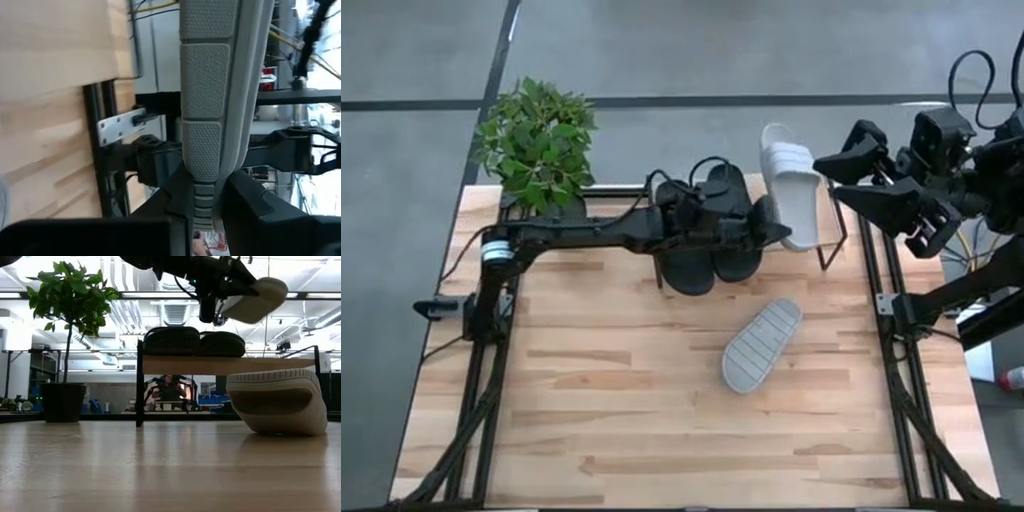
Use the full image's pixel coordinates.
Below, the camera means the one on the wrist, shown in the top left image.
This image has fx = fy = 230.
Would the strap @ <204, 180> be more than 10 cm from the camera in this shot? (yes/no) no
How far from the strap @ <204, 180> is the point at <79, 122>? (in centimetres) approx. 38.1 cm
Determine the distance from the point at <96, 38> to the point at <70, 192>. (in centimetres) approx. 27.8 cm
